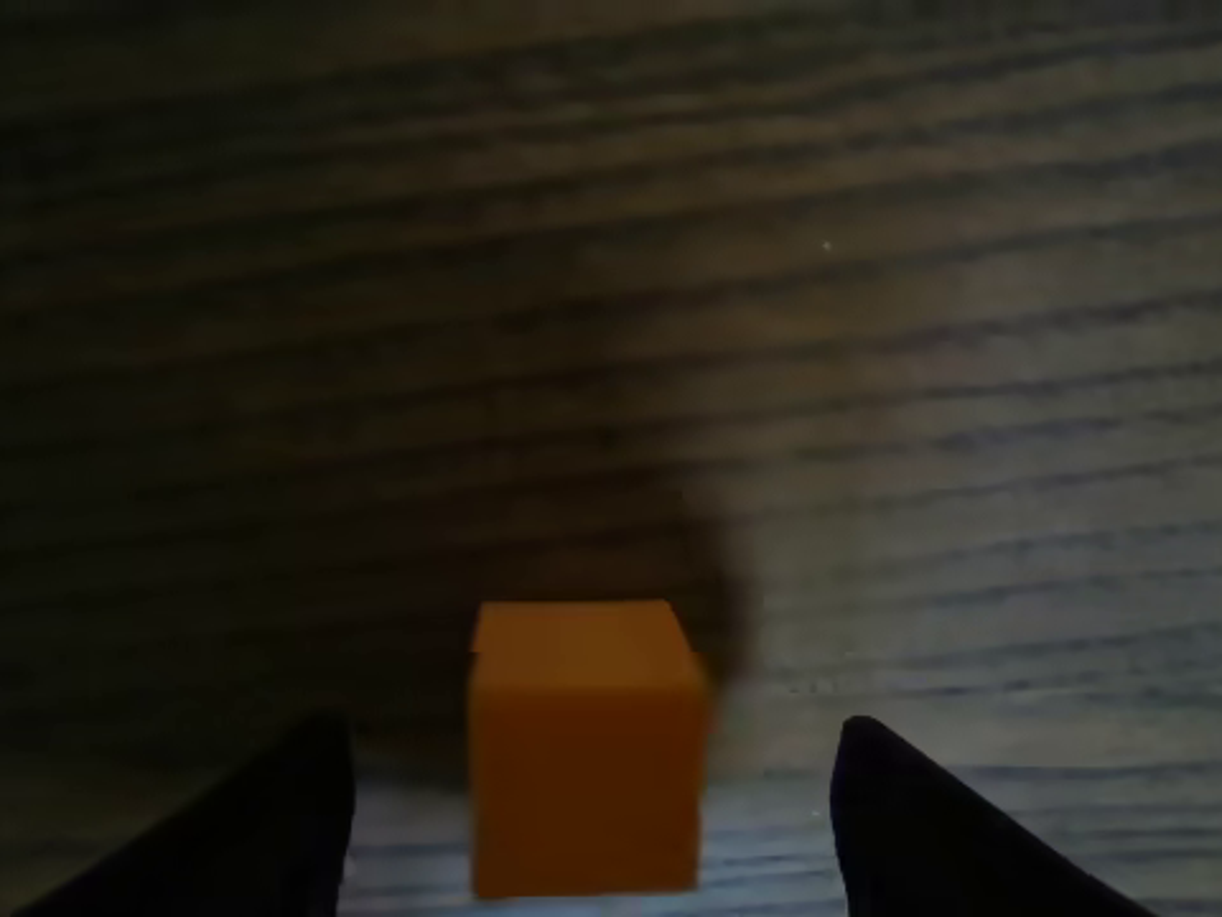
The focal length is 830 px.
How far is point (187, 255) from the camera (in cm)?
10.1
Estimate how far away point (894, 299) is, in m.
0.110
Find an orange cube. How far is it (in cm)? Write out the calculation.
Location: (581, 727)
Endpoints: (470, 750), (706, 746)
Size in pixels = sqrt((706 - 470)^2 + (750 - 746)^2) = 236 px
True size ≈ 2.6 cm
Distance from the camera = focal length * true size / size in pixels = 830 * 2.6 / 236 = 9.1 cm
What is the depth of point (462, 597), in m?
0.111
